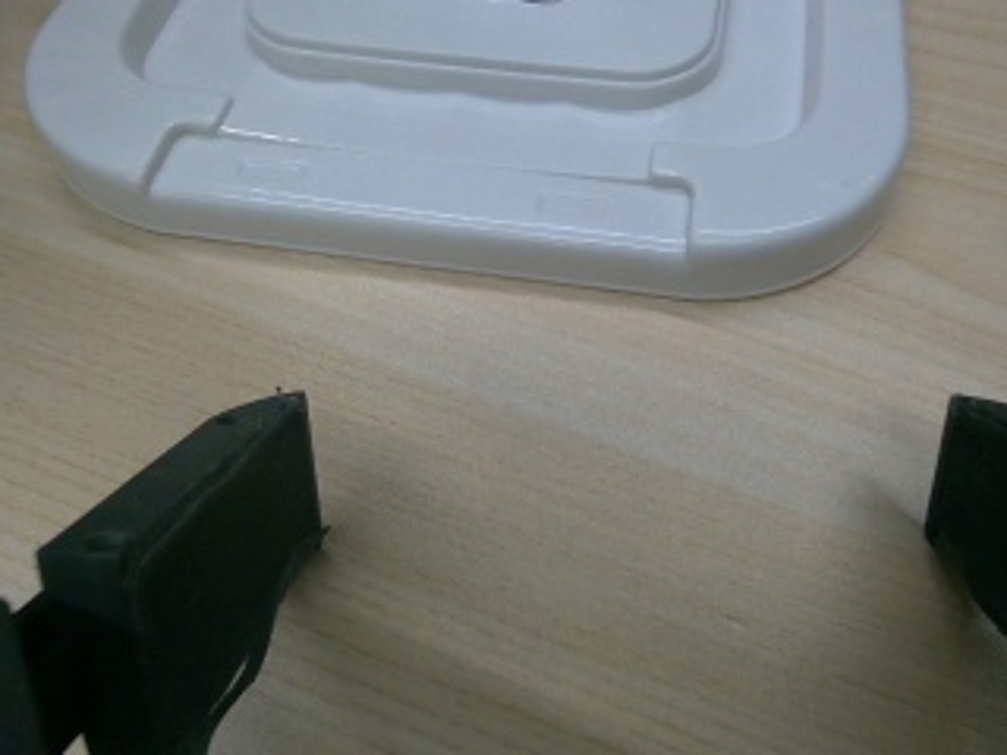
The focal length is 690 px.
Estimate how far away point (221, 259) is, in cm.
12.3
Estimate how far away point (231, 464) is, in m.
0.07
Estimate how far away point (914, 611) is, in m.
0.09
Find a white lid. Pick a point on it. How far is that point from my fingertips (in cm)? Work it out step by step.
Where the fingertips would meet: at (616, 416), depth ≈ 11.2 cm
White lid: at (640, 146), depth ≈ 12.3 cm
Ahead = object depth - fingertip depth = 12.3 - 11.2 = 1.1 cm
Right of the fingertips ≈ 0.5 cm
Down from the fingertips ≈ -4.8 cm
Straight-line distance = sqrt(ahead^2 + right^2 + down^2) = sqrt(1.1^2 + 0.5^2 + (-4.8)^2) = 4.9 cm
